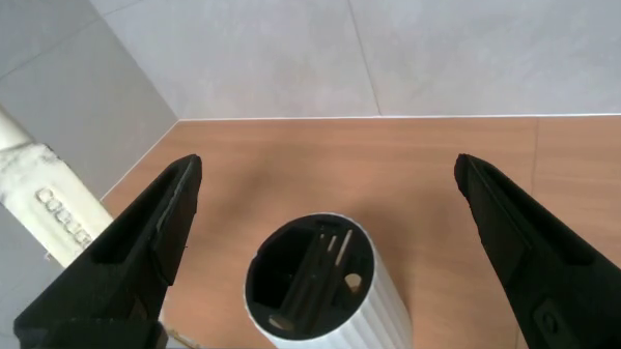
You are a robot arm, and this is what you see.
The real-world distance between the spot at (322, 105) and the spot at (516, 84) is approximately 40.6cm.
From the viewpoint of this photo, the spot at (322, 105) is 82.6cm away.
The camera sees the spot at (619, 51) at a depth of 49.5cm.
